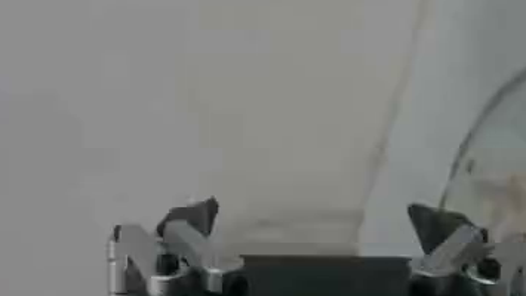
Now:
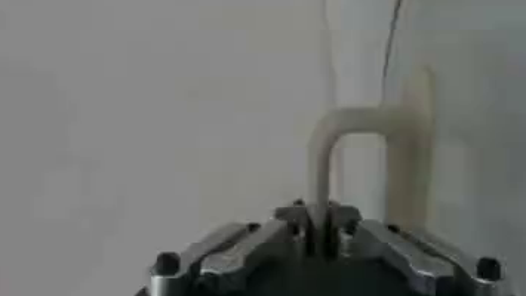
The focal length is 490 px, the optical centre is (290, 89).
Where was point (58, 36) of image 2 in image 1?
[191, 0]
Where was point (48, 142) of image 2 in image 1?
[150, 79]
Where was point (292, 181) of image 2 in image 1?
[323, 180]
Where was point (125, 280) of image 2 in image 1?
[165, 206]
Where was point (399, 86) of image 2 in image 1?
[450, 154]
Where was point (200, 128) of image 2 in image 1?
[270, 112]
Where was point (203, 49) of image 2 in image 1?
[297, 53]
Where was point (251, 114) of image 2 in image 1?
[313, 117]
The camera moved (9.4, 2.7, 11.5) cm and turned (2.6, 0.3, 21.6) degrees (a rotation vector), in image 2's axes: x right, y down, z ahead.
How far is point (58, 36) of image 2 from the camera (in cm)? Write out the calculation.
Same point in image 1: (191, 0)
Lens distortion: small
Without the rotation = (191, 0) rotated by (-2.6, -0.3, -21.6) degrees = (167, 65)
Parallax in x = 167 − 58 = 109 px
Pixels from centre = 167 − 290 = -123 px
Depth = (focal length × move right − pixels from centre × move ahead) / parallax = (490 × 9.4 − (-123) × 11.5) / 109 = (4606 − (-1414.5)) / 109 = 6020.5 / 109 = 55.2 cm
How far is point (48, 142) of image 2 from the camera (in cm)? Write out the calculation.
Same point in image 1: (150, 79)
Lens distortion: small
Without the rotation = (150, 79) rotated by (-2.6, -0.3, -21.6) degrees = (157, 154)
Parallax in x = 157 − 48 = 109 px
Pixels from centre = 157 − 290 = -133 px
Depth = (focal length × move right − pixels from centre × move ahead) / parallax = (490 × 9.4 − (-133) × 11.5) / 109 = (4606 − (-1529.5)) / 109 = 6135.5 / 109 = 56.3 cm
